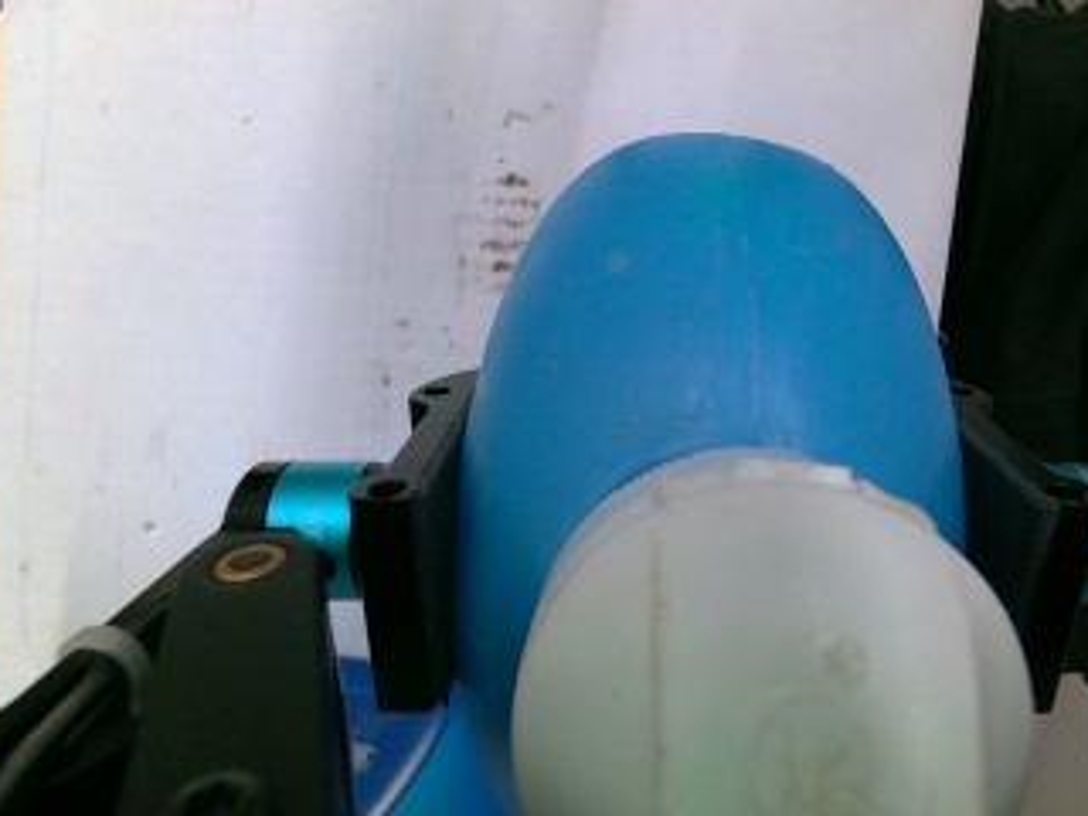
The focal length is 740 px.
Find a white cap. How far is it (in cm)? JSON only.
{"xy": [773, 668], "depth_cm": 5.2}
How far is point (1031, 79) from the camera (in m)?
0.432
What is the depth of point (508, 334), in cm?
8.7
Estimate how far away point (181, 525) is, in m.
0.390
